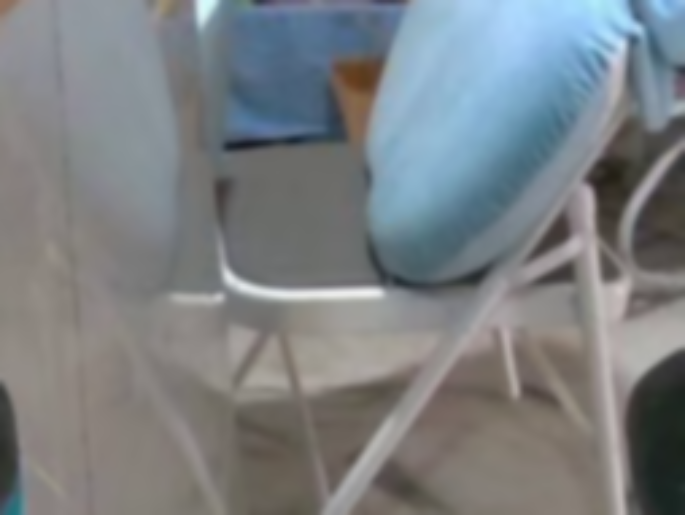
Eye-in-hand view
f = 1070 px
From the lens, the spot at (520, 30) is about 35.2 inches away.
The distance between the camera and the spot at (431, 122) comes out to 38.1 inches.
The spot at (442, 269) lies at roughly 35.7 inches from the camera.
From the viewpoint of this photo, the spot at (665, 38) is 33.9 inches away.
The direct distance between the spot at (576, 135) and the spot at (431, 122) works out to 6.3 inches.
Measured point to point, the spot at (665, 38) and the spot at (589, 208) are 5.8 inches apart.
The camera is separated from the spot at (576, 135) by 33.3 inches.
